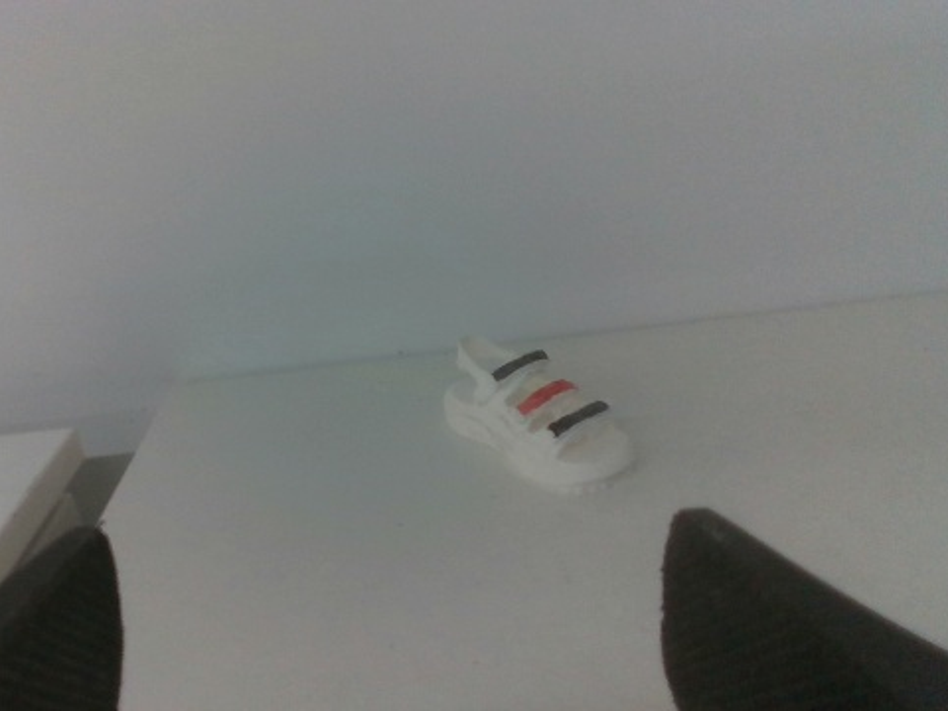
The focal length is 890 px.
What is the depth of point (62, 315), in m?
0.66
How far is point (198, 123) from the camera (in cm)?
59.3
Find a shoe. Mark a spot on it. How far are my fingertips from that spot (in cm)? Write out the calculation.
Where the fingertips would meet: at (399, 574), depth ≈ 11.9 cm
Shoe: at (540, 411), depth ≈ 47.4 cm
Ahead = object depth − fingertip depth = 47.4 − 11.9 = 35.5 cm
Right of the fingertips ≈ 8.6 cm
Down from the fingertips ≈ -0.1 cm
Distance = √(ahead² + right² + down²) = √(35.5² + 8.6² + (-0.1)²) = 36.5 cm
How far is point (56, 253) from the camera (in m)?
0.64
